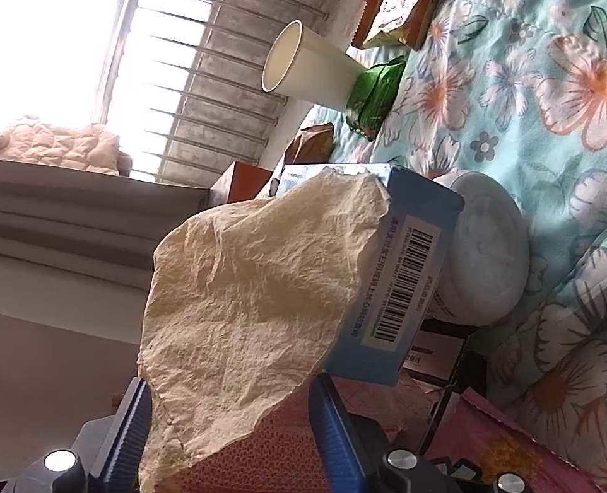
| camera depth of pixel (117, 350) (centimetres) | 126.6 |
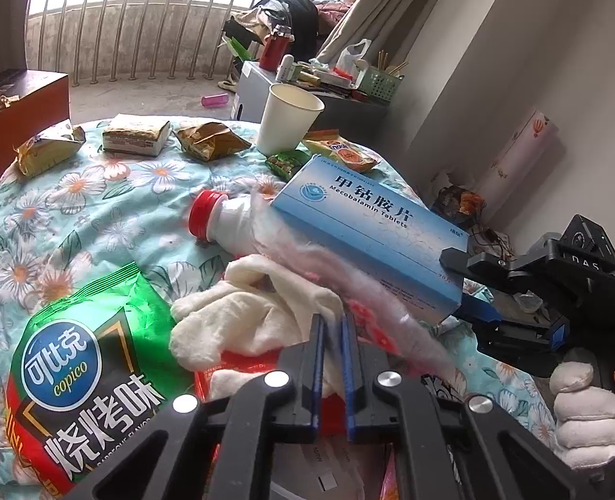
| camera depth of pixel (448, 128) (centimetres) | 129.1 |
